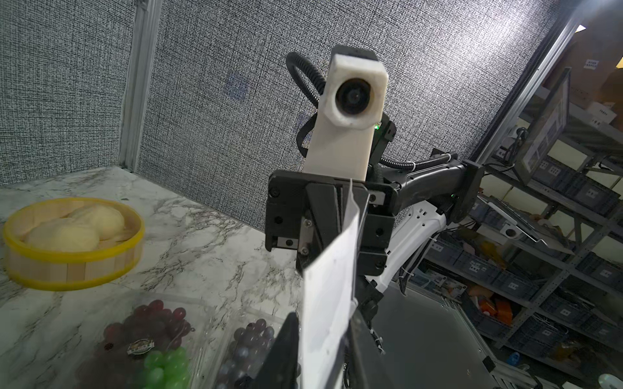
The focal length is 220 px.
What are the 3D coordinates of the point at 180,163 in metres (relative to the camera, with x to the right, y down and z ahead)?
(-0.450, -0.106, 0.706)

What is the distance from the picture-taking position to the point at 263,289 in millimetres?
493

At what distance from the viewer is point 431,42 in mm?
574

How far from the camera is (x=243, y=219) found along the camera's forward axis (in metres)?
0.760

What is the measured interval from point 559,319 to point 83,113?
3.329 metres

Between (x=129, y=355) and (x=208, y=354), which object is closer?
(x=129, y=355)

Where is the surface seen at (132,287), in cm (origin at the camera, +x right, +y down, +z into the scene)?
(-32.0, 14.3, 37.3)

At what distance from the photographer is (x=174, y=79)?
0.628m

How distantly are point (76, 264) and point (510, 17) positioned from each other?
3.335 ft

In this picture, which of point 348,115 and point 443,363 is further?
point 443,363

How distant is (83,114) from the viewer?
1.753ft

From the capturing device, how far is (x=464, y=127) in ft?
2.082

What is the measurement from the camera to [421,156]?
2.178 feet

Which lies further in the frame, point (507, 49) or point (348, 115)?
point (507, 49)

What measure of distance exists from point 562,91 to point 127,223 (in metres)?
0.958

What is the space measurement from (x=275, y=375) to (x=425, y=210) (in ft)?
1.425

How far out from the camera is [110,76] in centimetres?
55.7
